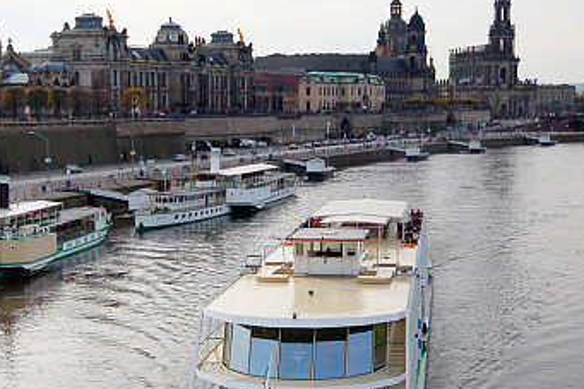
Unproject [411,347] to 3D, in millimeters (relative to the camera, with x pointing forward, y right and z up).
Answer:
(27443, 3555, -4533)

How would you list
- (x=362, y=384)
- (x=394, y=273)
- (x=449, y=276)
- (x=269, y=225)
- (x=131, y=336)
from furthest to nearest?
(x=269, y=225), (x=449, y=276), (x=131, y=336), (x=394, y=273), (x=362, y=384)

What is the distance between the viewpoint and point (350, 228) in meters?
37.1

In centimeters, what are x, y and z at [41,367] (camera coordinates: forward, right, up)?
(3647, -984, -683)

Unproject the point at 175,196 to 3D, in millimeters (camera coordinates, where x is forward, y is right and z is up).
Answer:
(78131, -9752, -201)

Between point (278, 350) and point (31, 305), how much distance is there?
25818 mm

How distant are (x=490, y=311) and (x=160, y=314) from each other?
15.9 metres

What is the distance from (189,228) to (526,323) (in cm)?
3733

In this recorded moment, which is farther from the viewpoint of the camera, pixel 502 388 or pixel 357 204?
pixel 357 204

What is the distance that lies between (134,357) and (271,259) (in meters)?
7.50

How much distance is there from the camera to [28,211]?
57669 mm

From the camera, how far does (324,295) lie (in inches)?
1125

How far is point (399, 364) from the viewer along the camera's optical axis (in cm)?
2684

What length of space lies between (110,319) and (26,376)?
8477 mm

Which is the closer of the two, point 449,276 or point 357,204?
point 357,204

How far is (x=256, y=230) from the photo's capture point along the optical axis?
2872 inches

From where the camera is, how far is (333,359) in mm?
25138

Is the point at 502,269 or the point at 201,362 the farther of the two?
the point at 502,269

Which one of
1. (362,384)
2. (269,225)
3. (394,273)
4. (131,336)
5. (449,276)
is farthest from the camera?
(269,225)

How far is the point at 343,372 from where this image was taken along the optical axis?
2506cm

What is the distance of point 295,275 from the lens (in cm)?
3150

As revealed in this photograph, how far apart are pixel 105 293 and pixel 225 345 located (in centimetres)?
2396

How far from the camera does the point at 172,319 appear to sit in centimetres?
4306
